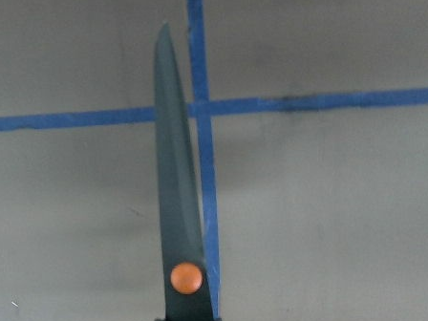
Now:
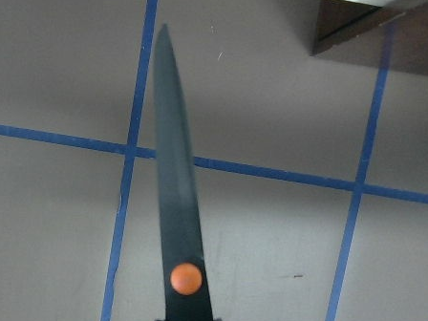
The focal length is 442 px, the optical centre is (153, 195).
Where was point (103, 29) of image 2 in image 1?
out of view
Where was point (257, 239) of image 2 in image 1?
out of view
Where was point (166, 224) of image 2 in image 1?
moved
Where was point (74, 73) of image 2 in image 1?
out of view
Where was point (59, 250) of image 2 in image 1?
out of view
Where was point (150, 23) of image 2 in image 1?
out of view
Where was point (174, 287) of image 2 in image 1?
moved
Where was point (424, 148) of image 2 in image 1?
out of view
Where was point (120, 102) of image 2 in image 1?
out of view
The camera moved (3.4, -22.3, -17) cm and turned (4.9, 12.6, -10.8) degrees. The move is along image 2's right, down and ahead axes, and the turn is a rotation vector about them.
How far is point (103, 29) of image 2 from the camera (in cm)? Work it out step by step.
Same point in image 1: out of view, so can't triangulate
Depth by eye ≈ 42.6 cm
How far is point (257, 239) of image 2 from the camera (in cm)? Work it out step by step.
Same point in image 1: out of view, so can't triangulate
Depth by eye ≈ 46.2 cm
